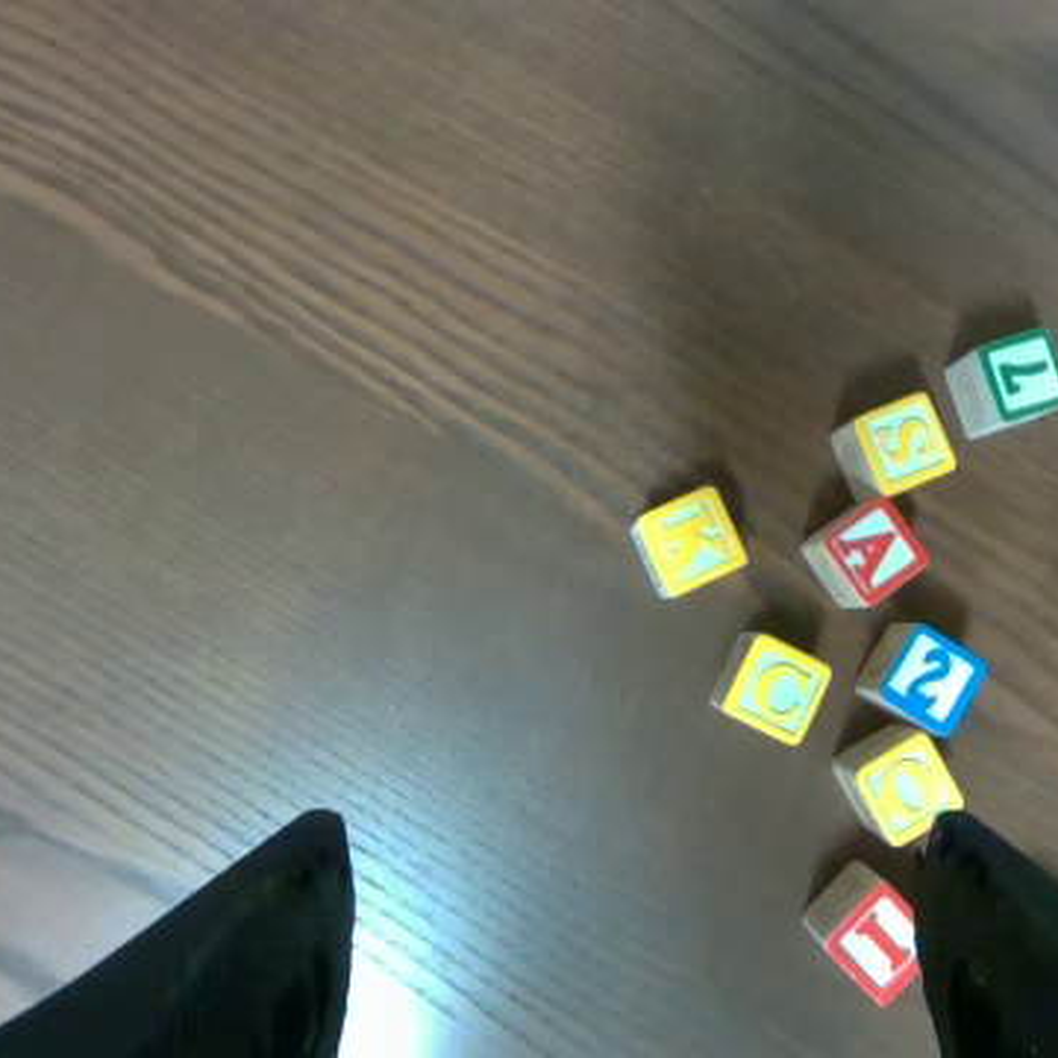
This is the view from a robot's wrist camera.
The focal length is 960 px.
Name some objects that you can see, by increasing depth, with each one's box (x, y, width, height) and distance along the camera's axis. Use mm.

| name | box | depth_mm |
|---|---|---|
| plain wooden block | [802, 861, 118, 144] | 321 |
| yellow letter block | [711, 635, 121, 111] | 326 |
| yellow letter block | [832, 723, 132, 123] | 327 |
| yellow letter block | [632, 485, 114, 115] | 329 |
| plain wooden block | [855, 623, 135, 115] | 330 |
| plain wooden block | [802, 497, 127, 111] | 333 |
| plain wooden block | [832, 394, 126, 103] | 338 |

